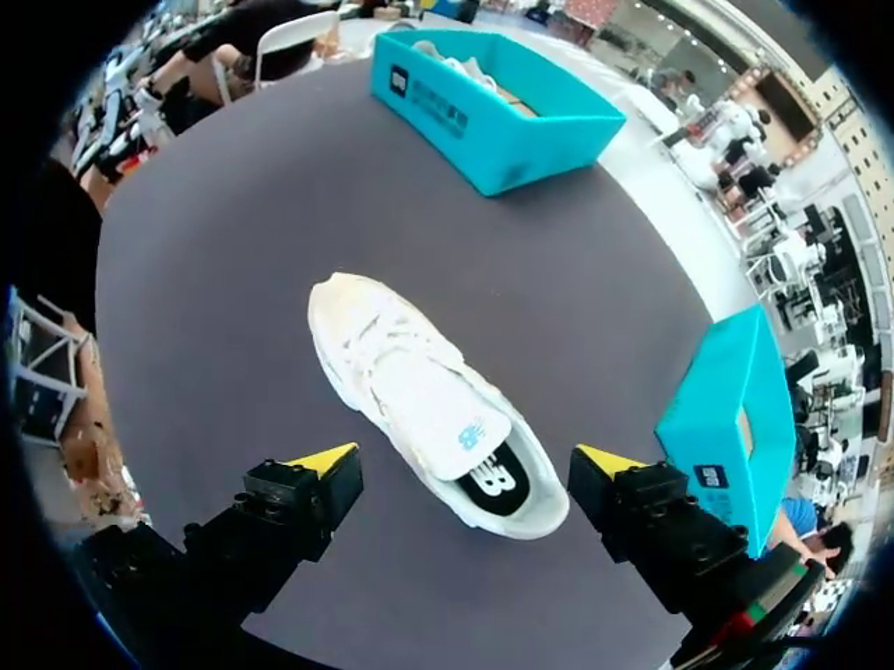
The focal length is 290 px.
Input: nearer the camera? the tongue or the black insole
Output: the tongue
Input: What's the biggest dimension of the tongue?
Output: 9.7 cm
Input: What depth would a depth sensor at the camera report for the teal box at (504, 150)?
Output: 29.8 cm
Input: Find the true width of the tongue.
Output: 5.4 cm
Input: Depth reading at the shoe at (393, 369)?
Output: 19.6 cm
